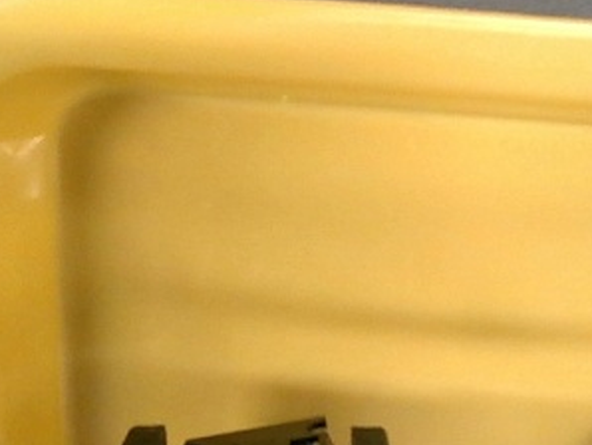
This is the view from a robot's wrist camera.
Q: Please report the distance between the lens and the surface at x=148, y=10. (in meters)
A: 0.138 m.
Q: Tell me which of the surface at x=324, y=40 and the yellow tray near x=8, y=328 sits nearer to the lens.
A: The surface at x=324, y=40.
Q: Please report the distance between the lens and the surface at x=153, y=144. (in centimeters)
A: 17.0 cm.
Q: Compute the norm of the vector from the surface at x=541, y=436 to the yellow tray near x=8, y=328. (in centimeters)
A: 12.8 cm.
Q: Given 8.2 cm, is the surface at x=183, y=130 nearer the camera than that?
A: No.
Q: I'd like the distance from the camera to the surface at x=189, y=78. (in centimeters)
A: 15.2 cm.
